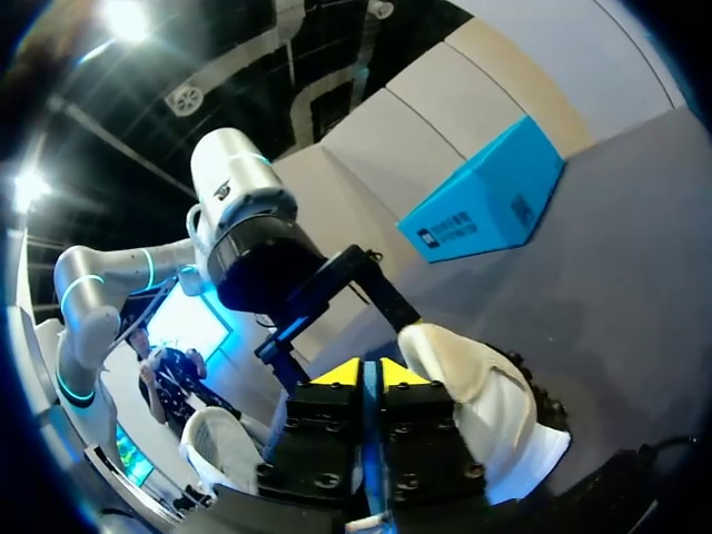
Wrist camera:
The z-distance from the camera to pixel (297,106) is 3828mm.
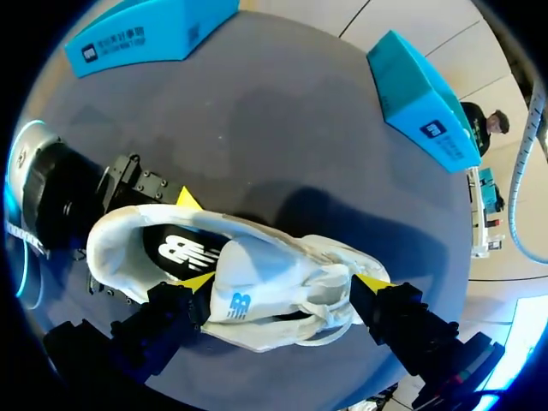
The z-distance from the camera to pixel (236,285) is 99mm.
